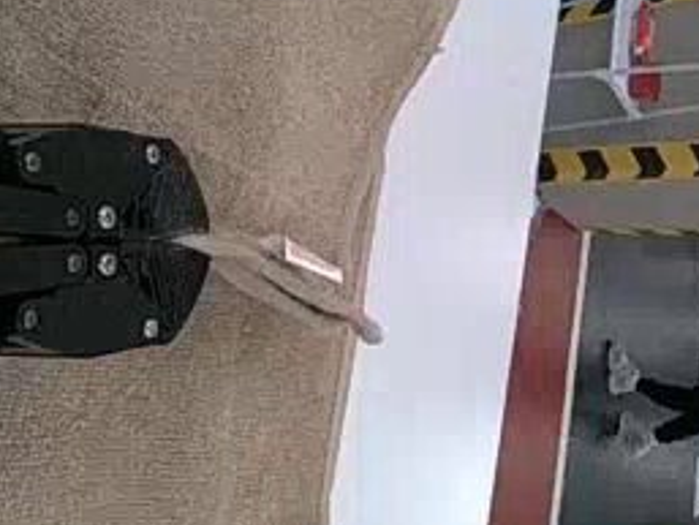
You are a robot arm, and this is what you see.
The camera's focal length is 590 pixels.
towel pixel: (189,50)
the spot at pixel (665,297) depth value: 4.328 m
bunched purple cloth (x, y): Not in view
